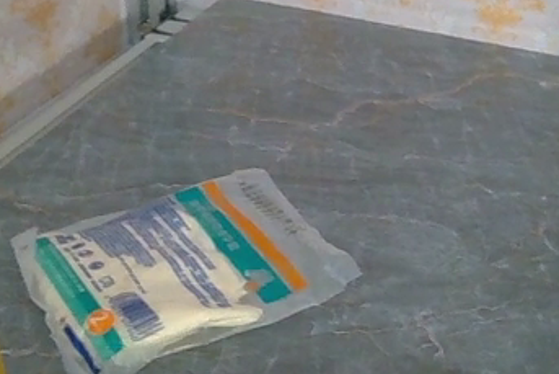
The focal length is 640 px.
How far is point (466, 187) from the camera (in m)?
0.335
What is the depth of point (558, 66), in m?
0.469
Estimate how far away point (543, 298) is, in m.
0.270
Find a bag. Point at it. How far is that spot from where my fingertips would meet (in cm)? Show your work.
Where the fingertips would meet: pixel (313, 365), depth ≈ 9.4 cm
Bag: pixel (194, 268), depth ≈ 26.9 cm
Forward = object depth - fingertip depth = 26.9 - 9.4 = 17.5 cm
Right of the fingertips ≈ -4.7 cm
Down from the fingertips ≈ 2.5 cm
Straight-line distance = sqrt(forward^2 + right^2 + down^2) = sqrt(17.5^2 + (-4.7)^2 + 2.5^2) = 18.3 cm
